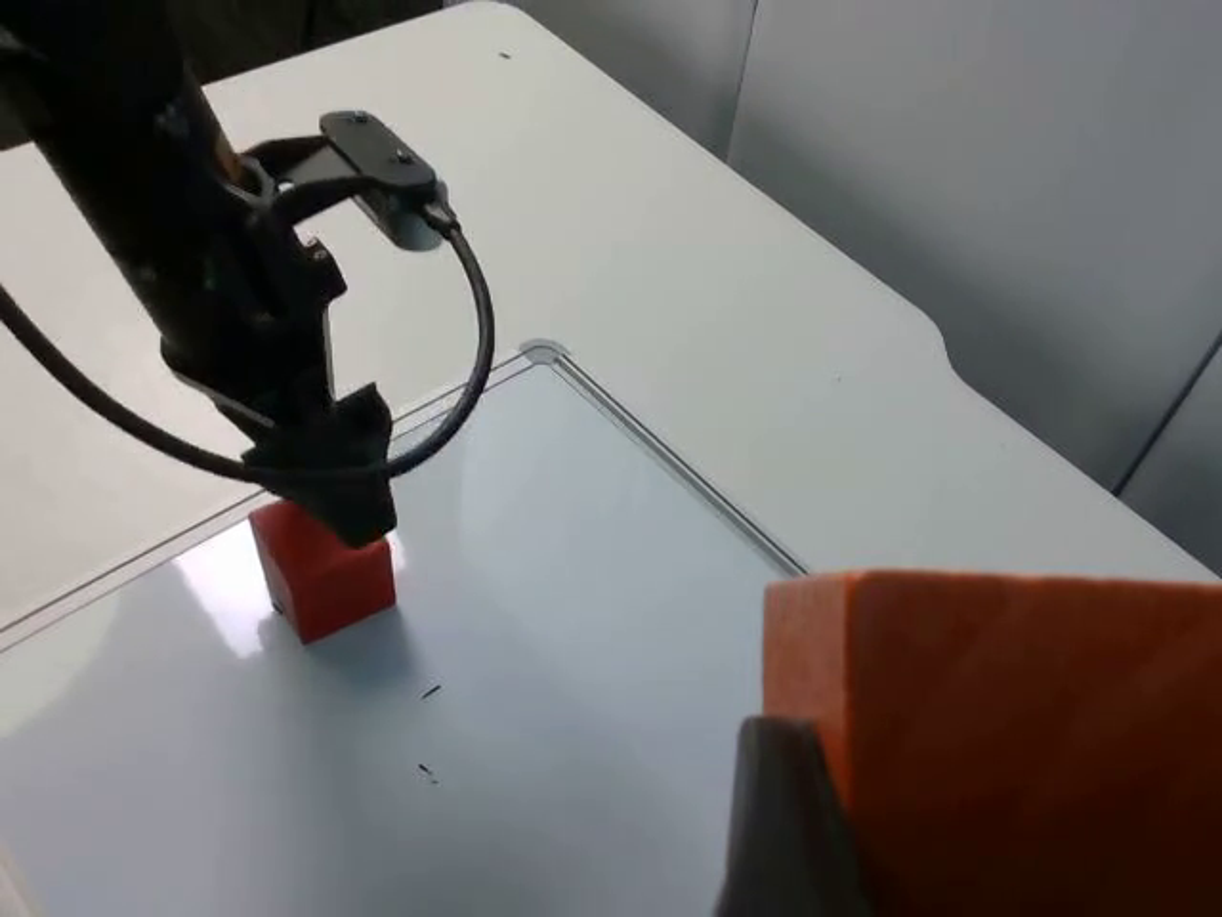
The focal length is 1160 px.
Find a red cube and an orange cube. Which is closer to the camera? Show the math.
Red cube: at (325, 572), depth ≈ 53.2 cm
Orange cube: at (1012, 707), depth ≈ 9.8 cm
Depths: 9.8 < 53.2
Answer: orange cube
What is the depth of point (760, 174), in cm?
90.8
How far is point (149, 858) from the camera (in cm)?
49.0
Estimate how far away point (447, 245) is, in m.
0.762
